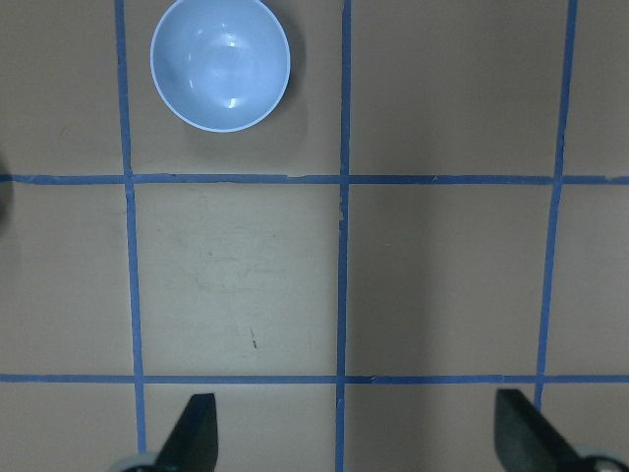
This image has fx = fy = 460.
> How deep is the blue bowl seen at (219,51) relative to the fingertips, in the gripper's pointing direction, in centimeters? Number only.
34.5
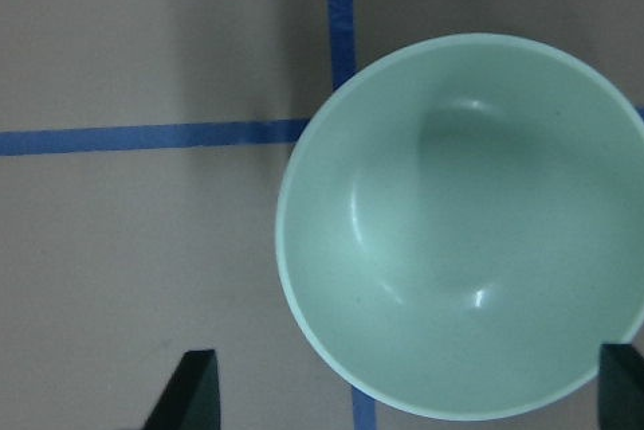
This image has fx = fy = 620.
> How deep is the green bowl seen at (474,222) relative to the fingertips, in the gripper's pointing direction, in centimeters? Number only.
9.8
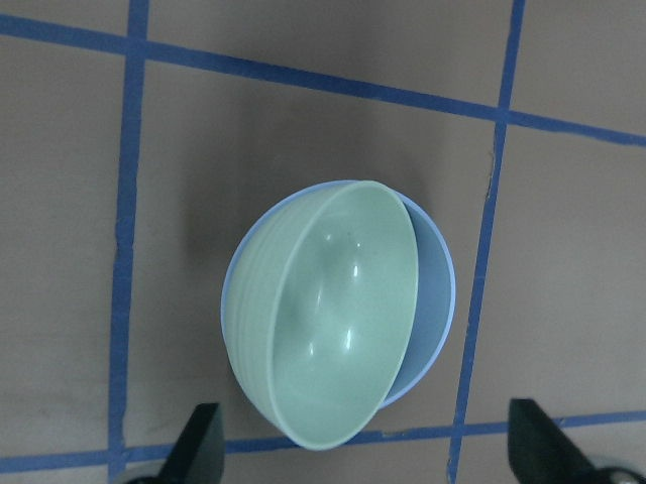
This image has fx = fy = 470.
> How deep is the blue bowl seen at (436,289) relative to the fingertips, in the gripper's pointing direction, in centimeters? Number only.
12.3
